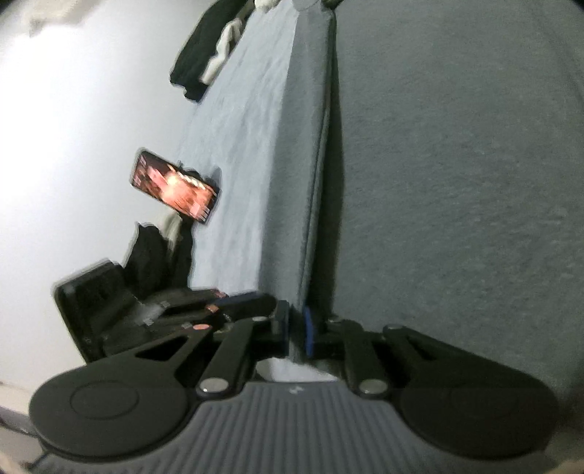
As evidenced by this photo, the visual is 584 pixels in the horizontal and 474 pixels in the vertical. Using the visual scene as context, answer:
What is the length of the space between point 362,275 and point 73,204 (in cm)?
168.7

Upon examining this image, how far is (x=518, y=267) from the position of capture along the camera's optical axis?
71mm

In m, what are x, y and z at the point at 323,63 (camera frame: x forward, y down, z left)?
(0.190, -0.148, -0.024)

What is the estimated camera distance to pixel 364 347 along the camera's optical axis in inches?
3.01

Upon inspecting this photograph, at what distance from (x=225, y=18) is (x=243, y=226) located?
844 mm

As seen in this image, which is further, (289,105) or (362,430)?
(289,105)

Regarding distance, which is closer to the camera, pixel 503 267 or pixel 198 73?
pixel 503 267

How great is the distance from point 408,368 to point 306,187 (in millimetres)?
139

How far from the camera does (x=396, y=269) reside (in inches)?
4.71

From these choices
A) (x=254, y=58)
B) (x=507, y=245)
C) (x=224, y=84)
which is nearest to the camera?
(x=507, y=245)

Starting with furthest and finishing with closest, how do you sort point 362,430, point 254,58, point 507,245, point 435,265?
point 254,58 > point 435,265 > point 507,245 > point 362,430

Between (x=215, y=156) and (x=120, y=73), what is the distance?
1.513 m

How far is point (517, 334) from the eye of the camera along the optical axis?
66 millimetres

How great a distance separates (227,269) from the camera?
1.009ft

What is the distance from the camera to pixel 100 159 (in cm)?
122.3

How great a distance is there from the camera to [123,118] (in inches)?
49.51

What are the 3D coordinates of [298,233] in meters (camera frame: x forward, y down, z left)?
(0.177, -0.005, -0.003)

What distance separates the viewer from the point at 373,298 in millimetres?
128

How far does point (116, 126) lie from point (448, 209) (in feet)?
5.692

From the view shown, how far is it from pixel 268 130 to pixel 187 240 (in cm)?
26.7

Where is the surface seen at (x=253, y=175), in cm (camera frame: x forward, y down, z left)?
(29.2, -7.3, 4.5)

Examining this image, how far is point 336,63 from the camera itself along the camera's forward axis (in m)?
0.185

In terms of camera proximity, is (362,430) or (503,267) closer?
(362,430)
